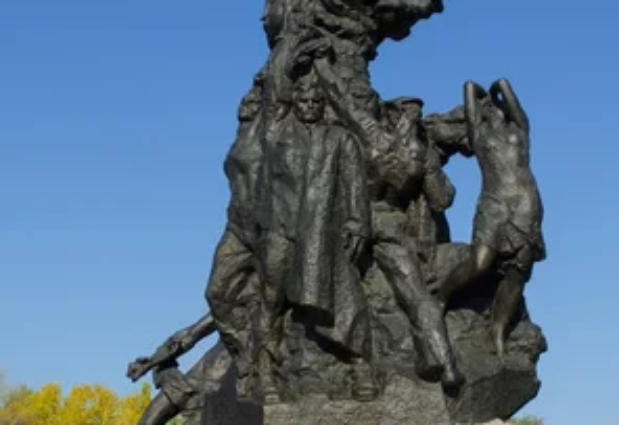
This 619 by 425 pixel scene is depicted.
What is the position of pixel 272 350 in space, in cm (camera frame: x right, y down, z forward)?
(-35, 131, 1400)

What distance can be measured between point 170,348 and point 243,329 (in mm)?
2878

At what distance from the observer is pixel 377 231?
14.5 m

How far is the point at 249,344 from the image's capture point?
14379mm

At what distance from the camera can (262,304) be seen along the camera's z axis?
554 inches

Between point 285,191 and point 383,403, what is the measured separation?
2.22 m

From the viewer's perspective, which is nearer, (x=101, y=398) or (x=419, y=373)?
(x=419, y=373)

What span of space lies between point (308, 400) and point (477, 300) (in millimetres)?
2646

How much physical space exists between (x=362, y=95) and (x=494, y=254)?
83.0 inches

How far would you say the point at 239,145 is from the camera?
15251 millimetres

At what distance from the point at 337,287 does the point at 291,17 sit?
9.78 ft

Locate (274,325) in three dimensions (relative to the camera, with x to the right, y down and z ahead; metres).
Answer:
(-0.33, 1.07, 14.03)

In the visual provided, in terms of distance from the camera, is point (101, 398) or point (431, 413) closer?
point (431, 413)

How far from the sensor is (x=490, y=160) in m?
15.5

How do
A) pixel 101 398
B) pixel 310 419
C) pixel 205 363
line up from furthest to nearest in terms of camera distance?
pixel 101 398 > pixel 205 363 > pixel 310 419

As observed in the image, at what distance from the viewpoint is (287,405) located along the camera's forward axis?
13522mm

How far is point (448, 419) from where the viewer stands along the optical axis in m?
13.5

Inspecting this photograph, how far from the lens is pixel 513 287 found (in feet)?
49.8

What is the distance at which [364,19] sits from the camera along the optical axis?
15366mm

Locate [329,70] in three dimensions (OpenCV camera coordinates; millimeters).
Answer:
(200, -1428, 14800)

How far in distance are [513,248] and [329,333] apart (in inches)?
97.2

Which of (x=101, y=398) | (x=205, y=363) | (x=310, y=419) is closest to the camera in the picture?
(x=310, y=419)
